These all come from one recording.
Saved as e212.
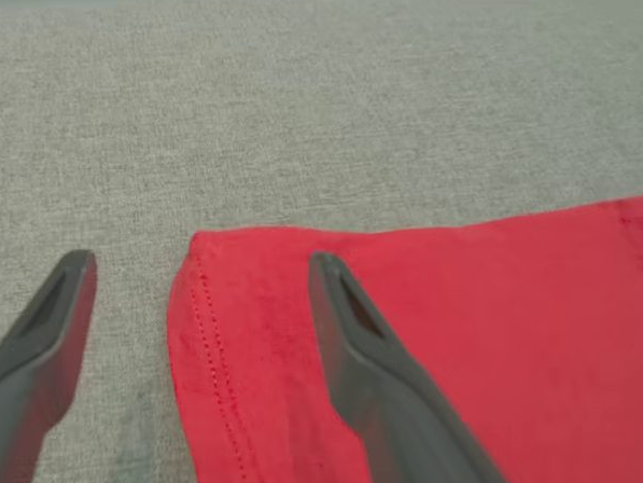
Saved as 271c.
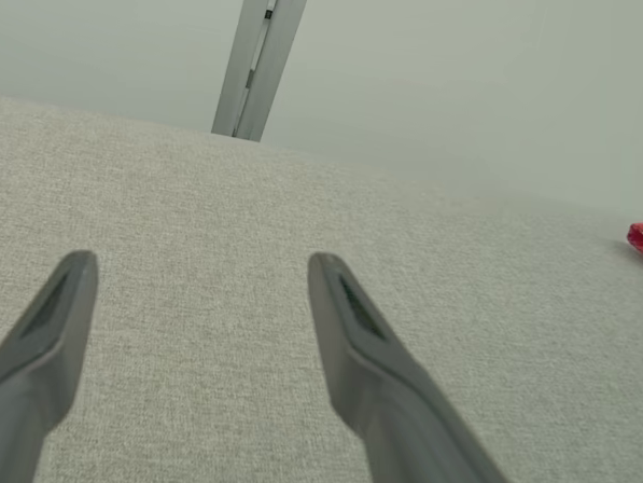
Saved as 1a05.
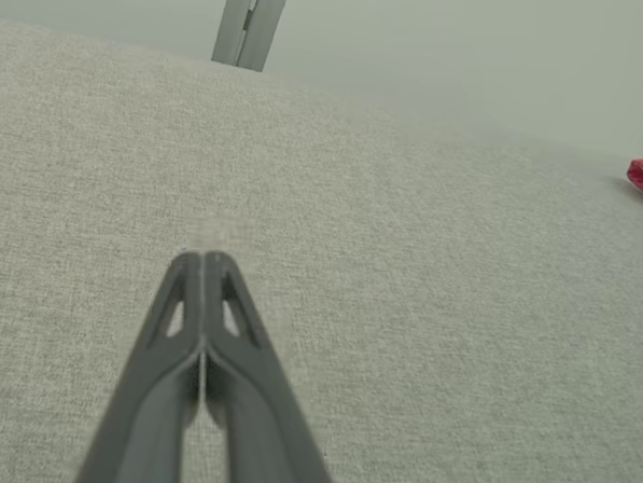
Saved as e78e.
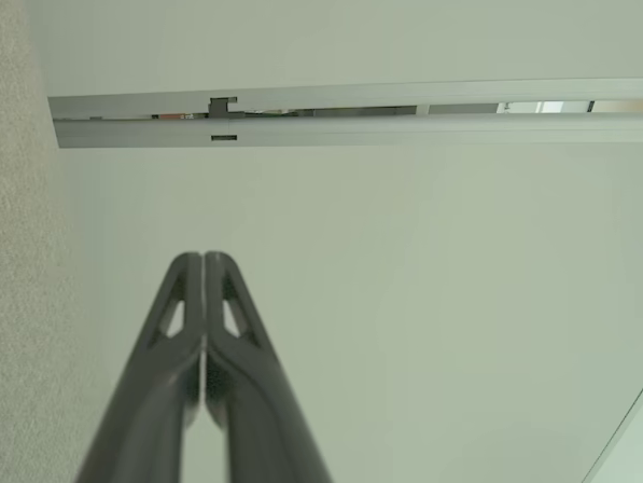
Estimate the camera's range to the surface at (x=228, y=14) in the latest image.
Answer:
604 mm.
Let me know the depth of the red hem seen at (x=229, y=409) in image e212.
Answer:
160 mm.
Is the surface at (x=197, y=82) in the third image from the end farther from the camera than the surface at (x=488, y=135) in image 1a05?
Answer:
Yep.
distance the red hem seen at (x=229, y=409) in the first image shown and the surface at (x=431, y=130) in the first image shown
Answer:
153 mm.
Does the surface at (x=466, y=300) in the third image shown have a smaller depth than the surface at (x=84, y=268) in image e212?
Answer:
Nope.
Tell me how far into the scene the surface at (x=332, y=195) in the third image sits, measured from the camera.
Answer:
302 mm.
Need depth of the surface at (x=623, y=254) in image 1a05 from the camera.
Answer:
381 mm.
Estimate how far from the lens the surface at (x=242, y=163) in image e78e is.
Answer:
721 mm.
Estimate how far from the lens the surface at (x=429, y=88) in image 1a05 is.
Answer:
837 mm.
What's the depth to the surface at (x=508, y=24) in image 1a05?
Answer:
809 mm.
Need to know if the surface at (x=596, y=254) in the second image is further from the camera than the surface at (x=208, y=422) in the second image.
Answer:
Yep.
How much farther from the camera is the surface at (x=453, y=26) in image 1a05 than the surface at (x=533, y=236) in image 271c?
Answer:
332 mm.
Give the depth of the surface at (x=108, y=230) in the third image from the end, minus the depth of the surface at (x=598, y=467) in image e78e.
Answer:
-912 mm.
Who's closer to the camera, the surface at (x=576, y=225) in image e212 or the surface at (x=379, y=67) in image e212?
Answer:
The surface at (x=576, y=225) in image e212.
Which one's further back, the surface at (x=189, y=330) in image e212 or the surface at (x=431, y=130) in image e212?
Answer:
The surface at (x=431, y=130) in image e212.
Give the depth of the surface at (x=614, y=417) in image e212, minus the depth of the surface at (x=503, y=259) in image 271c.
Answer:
-205 mm.
